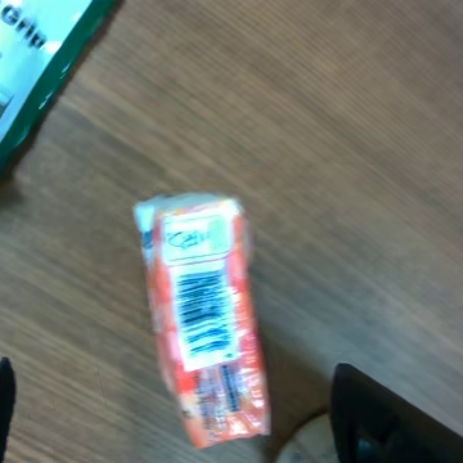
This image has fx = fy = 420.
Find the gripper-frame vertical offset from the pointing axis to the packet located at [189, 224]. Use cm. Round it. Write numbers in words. up by three centimetres
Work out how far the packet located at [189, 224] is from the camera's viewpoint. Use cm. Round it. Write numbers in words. ten centimetres
